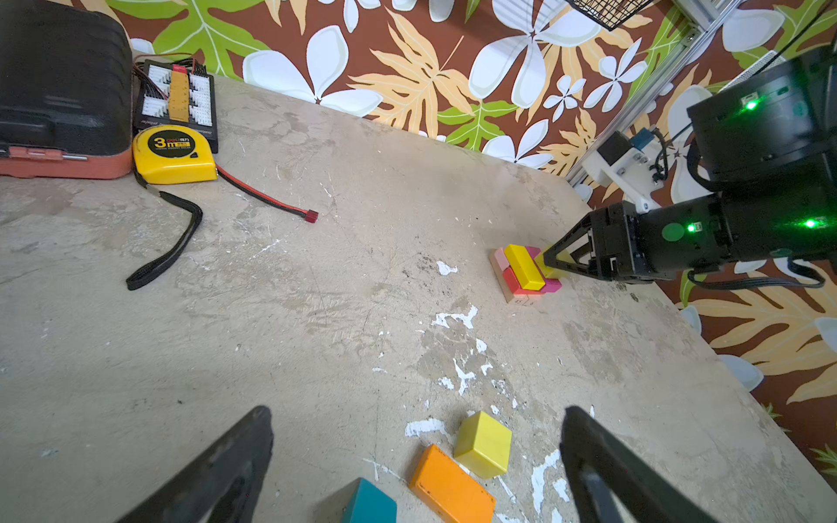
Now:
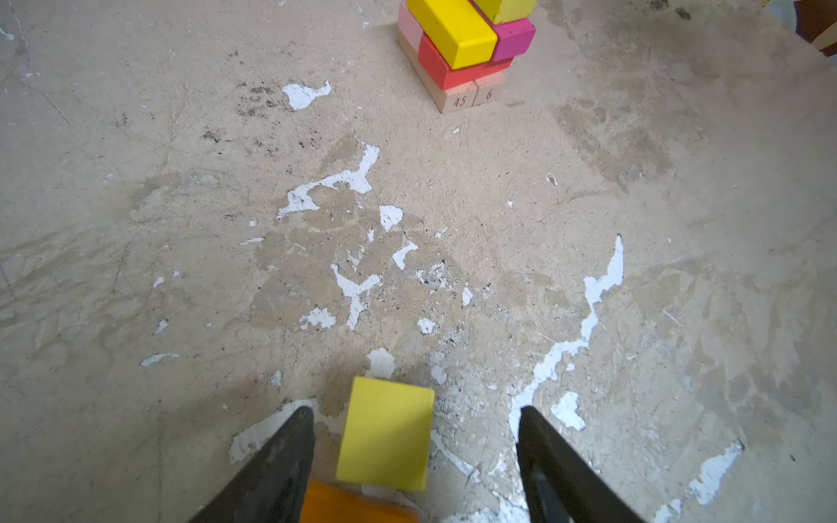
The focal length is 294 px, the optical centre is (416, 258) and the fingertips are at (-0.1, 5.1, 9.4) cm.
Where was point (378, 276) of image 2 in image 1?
[474, 374]
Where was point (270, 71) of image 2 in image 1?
[432, 251]
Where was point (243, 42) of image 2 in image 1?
[421, 232]
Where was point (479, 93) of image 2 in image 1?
[528, 301]
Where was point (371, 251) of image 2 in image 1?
[471, 359]
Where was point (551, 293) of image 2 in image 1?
[556, 421]
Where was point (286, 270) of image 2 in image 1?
[433, 352]
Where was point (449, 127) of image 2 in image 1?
[510, 311]
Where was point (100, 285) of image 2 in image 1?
[358, 324]
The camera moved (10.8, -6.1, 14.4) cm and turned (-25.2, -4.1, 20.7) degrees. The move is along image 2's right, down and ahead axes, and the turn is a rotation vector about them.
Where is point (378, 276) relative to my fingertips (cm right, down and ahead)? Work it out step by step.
Match in image 1: (474, 374)
Lens distortion: small
With the camera's turn undone = (474, 374) rotated by (25.2, 4.1, -20.7) degrees = (506, 212)
Disparity in x = 506 − 378 = 128 px
Pixels from centre = 506 − 416 = 90 px
Depth = (focal length × move right − pixels from centre × move ahead) ÷ disparity = (294 × 10.8 − 90 × 14.4) ÷ 128 = (3175.2 − 1296) ÷ 128 = 1879.2 ÷ 128 = 14.7 cm
Right of the camera = (x − centre x) × depth ÷ focal length = (378 − 416) × 14.7 ÷ 294 = -1.9 cm
Down from the camera = (y − centre y) × depth ÷ focal length = (276 − 258) × 14.7 ÷ 294 = 0.9 cm
From the fingertips = (right, down, depth) − fingertips = (-1.9, 0.9, 14.7) − (-0.1, 5.1, 9.4) = (-1.8, -4.2, 5.3) cm
Is that point where the fingertips would close? no
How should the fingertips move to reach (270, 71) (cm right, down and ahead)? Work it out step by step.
Match in image 1: (432, 251)
Lens distortion: small
With the camera's turn undone = (432, 251) rotated by (25.2, 4.1, -20.7) degrees = (427, 103)
Disparity in x = 427 − 270 = 157 px
Pixels from centre = 427 − 416 = 11 px
Depth = (focal length × move right − pixels from centre × move ahead) ÷ disparity = (294 × 10.8 − 11 × 14.4) ÷ 157 = (3175.2 − 158.4) ÷ 157 = 3016.8 ÷ 157 = 19.2 cm
Right of the camera ≈ -9.6 cm
Down from the camera ≈ -11.4 cm
From the fingertips = (right, down, depth) − fingertips = (-9.6, -11.4, 19.2) − (-0.1, 5.1, 9.4) = (-9.5, -16.5, 9.8) cm
Is that point where the fingertips would close? no
